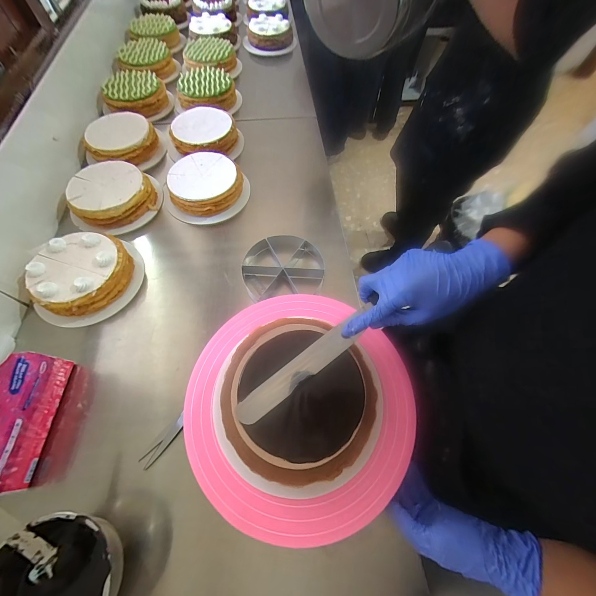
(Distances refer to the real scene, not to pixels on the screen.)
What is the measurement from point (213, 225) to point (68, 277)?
11.87 inches

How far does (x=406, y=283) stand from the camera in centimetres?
28.1

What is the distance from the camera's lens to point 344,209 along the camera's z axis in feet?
5.288

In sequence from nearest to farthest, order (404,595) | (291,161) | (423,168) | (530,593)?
(530,593) < (404,595) < (423,168) < (291,161)

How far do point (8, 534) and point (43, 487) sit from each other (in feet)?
0.364

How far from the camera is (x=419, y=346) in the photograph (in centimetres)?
39.4

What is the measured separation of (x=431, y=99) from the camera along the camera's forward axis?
71.1cm

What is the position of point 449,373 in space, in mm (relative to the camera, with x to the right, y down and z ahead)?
(215, 105, 383)

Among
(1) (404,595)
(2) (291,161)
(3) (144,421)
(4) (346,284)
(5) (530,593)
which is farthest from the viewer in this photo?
(2) (291,161)

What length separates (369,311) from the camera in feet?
1.008

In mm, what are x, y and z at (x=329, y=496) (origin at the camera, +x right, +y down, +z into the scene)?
(37, 224, 315)

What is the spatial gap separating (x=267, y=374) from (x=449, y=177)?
31.90 inches

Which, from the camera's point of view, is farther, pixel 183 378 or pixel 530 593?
pixel 183 378

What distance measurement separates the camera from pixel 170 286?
58.2 centimetres

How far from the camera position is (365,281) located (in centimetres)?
31.4

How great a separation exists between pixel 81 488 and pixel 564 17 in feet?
3.646

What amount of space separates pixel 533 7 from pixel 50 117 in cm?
106.3

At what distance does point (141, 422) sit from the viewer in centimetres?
48.0

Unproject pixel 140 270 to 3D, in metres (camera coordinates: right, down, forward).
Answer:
(-0.344, -0.063, 0.604)

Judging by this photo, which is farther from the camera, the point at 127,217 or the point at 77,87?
the point at 77,87

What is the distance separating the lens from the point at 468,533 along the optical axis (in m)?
0.280

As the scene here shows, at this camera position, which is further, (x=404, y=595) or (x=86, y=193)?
(x=86, y=193)

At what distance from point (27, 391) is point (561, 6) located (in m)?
1.053
